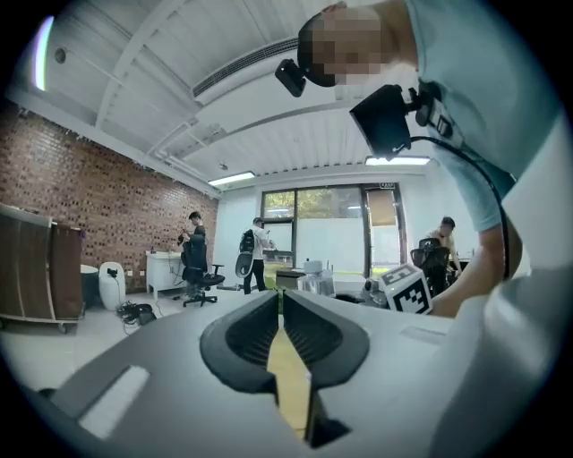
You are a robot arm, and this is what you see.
[request] Give me the range from the camera to the spot at (344, 266). Roughly is fine.
[reply] 9 feet
[request] How far is the spot at (389, 257) from the spot at (356, 177)? Roughly is fine.
[reply] 7 feet
[request] need distance the spot at (169, 207) to the spot at (406, 179)
Roughly is fine.
[reply] 18 feet
[request] Check whether the distance from the camera to the spot at (169, 207) is below 5 feet. Answer yes or no.
[reply] no
[request] Work out how far the spot at (353, 121) is from the spot at (344, 266). Roughly is fine.
[reply] 9 feet
[request] Does the spot at (353, 121) lie beyond 3.4 feet of the camera? Answer yes or no.
[reply] yes
[request] Give me the range from the camera to the spot at (406, 179). Roughly is fine.
[reply] 8 feet
